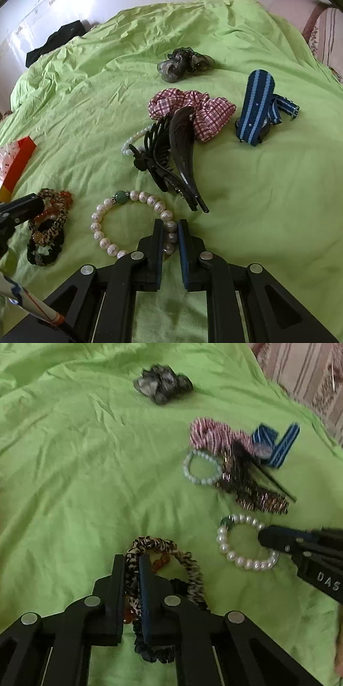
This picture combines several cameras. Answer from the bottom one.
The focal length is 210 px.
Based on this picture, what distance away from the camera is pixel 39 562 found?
0.392ft

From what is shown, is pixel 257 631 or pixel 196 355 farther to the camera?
pixel 196 355

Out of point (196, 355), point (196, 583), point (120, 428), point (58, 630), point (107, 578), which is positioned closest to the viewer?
point (58, 630)

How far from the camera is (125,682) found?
94mm

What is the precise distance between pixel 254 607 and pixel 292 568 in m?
0.064

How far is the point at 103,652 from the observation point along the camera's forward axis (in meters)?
0.102

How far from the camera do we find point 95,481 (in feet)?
0.571

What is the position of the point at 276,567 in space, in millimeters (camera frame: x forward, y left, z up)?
(170, -100, -49)

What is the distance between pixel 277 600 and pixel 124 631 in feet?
0.416

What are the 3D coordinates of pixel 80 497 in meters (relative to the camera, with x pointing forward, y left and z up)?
(0.159, 0.076, 0.014)

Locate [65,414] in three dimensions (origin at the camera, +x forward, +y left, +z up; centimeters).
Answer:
(23.4, 14.2, 14.1)

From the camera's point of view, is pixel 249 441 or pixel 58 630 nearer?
pixel 58 630

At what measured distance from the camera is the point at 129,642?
11.1 cm

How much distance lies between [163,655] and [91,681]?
4.8 centimetres

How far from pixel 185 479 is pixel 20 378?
1.182 ft

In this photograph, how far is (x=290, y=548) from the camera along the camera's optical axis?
155 millimetres

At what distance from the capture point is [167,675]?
0.102 m

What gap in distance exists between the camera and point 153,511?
0.566 ft

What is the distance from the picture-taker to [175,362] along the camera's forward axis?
0.367 metres

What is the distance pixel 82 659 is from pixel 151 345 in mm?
493

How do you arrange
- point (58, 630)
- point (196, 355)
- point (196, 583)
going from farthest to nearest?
1. point (196, 355)
2. point (196, 583)
3. point (58, 630)

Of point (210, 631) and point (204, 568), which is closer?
point (210, 631)

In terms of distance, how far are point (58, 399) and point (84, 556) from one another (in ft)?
0.902
